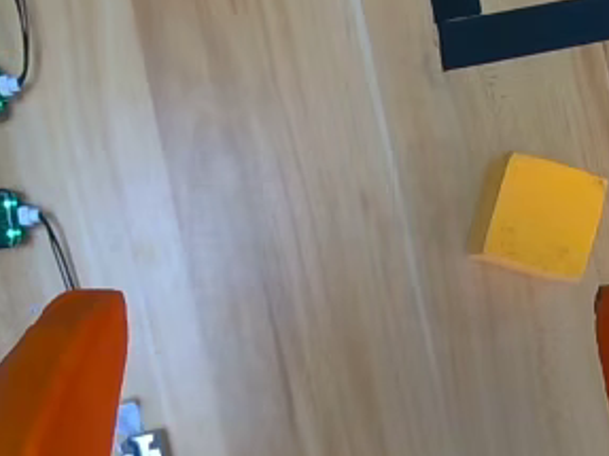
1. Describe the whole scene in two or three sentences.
A wooden surface is seen from above, with a yellow-orange block on the right and black strips meeting at a corner near the top right. Orange gripper fingers reach in at the lower left and right edges. Along the left side are small green-lit electronic parts with thin dark wires, and a small metallic piece lies near the bottom.
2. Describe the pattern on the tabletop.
It has a streaky wood grain running along its length.
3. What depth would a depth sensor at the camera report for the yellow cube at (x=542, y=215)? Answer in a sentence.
The depth of the yellow cube at (x=542, y=215) is 0.305 m.
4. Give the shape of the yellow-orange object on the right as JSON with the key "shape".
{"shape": "cube"}
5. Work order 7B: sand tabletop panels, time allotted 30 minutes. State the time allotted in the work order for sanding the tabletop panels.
30 minutes
